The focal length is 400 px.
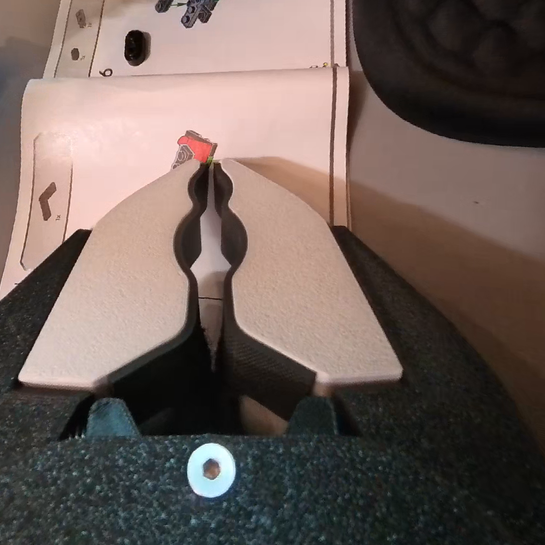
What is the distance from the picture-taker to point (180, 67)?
0.486 feet

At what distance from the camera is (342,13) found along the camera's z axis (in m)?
0.145

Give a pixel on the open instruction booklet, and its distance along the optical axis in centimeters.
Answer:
(277,34), 14.6 centimeters

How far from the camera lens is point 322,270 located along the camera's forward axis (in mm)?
88

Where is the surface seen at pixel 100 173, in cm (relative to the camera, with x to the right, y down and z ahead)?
(-6.9, -4.0, 14.6)

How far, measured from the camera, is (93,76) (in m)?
0.150

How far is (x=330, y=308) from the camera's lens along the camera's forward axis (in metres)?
0.081

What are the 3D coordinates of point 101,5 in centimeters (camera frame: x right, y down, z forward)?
(-7.7, -12.1, 15.2)

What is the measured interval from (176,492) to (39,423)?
0.078 feet

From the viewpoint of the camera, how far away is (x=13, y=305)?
0.073m

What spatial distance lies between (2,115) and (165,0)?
8.9cm

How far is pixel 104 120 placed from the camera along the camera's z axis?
144 millimetres

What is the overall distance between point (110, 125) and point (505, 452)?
148 millimetres

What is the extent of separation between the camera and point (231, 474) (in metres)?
0.056
